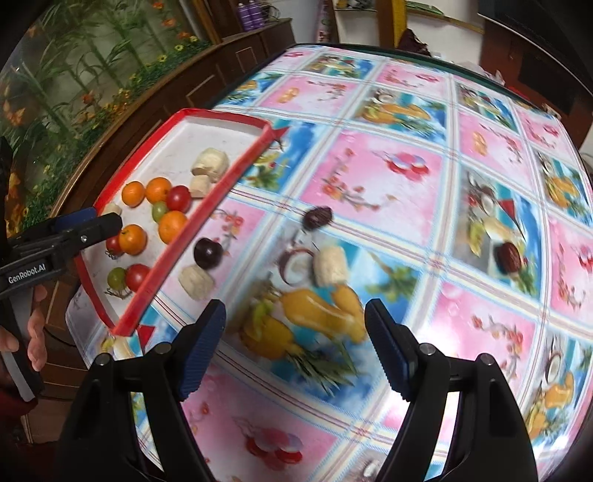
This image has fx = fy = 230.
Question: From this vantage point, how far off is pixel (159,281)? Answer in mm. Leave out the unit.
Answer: 196

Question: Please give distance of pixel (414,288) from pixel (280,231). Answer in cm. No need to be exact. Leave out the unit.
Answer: 12

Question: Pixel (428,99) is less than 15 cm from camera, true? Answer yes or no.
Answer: no

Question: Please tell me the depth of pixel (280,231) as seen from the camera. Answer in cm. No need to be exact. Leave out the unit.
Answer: 20

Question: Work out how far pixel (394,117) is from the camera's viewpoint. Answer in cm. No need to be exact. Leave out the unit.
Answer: 24

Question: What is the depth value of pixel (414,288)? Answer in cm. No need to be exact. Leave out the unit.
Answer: 16

